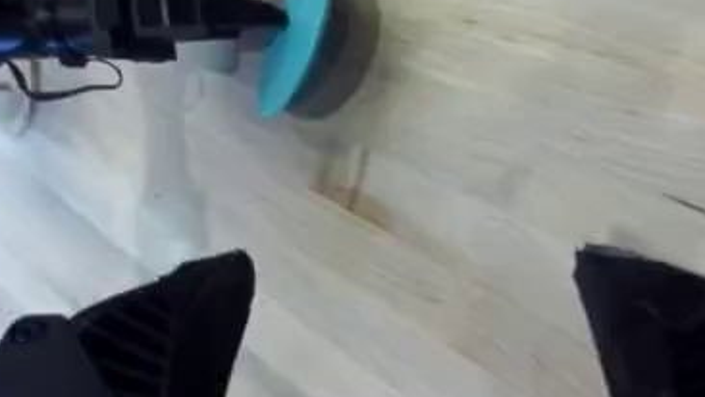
Operator: Camera-to-pixel (573, 207) range, in cm? Leave out the unit.
Robot: 38.4
Operator: I'd like the distance from the camera to pixel (166, 228). I need it in cm. Leave out the unit.
Robot: 63.0
Operator: Which is closer to where the photo was taken from, pixel (218, 114) or pixel (332, 282)?
Robot: pixel (332, 282)
Operator: Given pixel (141, 12) and pixel (76, 288), return the one closer to the camera.
Robot: pixel (141, 12)
